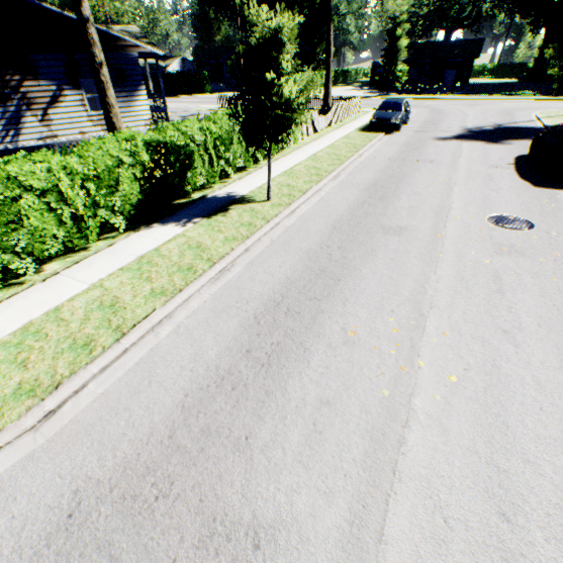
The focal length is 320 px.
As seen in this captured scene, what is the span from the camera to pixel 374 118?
2077cm

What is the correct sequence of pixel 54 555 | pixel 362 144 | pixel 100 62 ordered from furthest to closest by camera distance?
pixel 362 144
pixel 100 62
pixel 54 555

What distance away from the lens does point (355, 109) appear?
27623mm

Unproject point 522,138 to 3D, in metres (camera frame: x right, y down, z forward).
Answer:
(13.25, -7.83, 18.43)

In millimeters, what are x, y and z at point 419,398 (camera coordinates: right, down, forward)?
(1902, 1619, 4433)

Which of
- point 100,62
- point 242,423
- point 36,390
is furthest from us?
point 100,62

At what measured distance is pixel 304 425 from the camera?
13.5 ft

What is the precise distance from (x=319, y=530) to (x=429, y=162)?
50.4ft

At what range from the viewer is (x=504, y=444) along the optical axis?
153 inches

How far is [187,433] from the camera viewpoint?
405 centimetres

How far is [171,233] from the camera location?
8.88 metres

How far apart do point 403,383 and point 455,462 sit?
3.80ft

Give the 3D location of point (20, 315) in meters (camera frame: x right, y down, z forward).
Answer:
(-4.92, 0.65, 5.98)

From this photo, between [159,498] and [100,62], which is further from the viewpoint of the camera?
[100,62]

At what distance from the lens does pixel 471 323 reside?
5707mm

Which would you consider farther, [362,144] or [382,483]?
[362,144]

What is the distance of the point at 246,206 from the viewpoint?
10.5 meters

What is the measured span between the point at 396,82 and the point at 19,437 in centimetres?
4837

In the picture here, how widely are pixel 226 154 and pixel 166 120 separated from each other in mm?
19475

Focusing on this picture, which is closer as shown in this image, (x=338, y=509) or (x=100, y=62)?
(x=338, y=509)

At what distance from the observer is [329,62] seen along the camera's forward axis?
26294 millimetres

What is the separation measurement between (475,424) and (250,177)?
11.6m

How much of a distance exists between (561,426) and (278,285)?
4.85 meters
